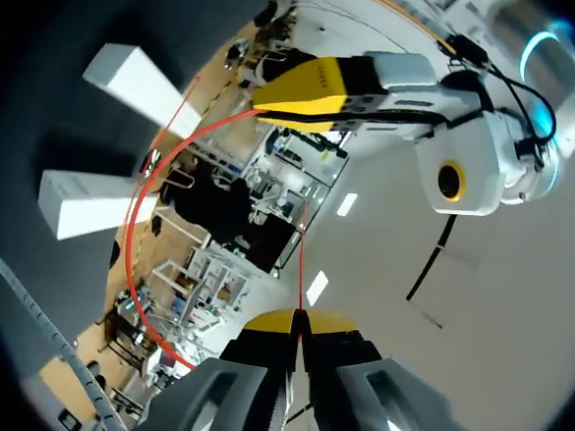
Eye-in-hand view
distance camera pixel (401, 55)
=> 6.9 cm
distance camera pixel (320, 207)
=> 637.3 cm
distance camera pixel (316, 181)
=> 615.5 cm
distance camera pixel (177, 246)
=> 324.7 cm
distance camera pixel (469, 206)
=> 9.4 cm
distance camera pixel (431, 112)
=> 9.8 cm
